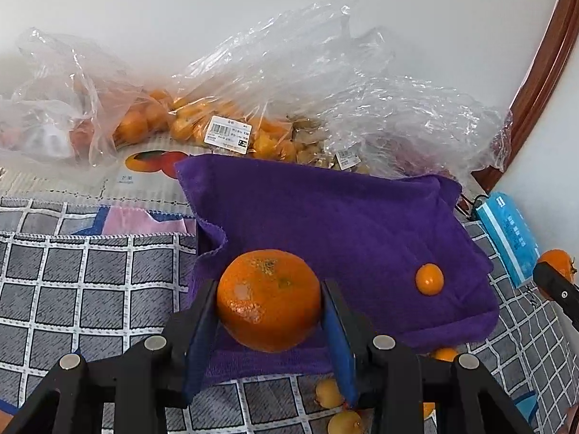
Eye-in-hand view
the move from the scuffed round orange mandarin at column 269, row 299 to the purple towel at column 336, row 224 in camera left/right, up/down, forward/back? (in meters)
Right 0.075 meters; up 0.016 meters; forward 0.224 meters
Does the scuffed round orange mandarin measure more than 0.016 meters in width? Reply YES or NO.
YES
